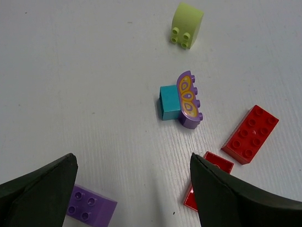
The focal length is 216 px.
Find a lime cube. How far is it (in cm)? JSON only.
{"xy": [187, 22], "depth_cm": 25.9}
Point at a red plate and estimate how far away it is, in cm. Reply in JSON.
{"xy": [219, 161], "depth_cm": 23.5}
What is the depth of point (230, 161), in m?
0.254
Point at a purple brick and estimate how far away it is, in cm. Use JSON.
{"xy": [90, 205], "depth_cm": 23.0}
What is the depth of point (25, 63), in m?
0.302
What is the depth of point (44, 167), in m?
0.116
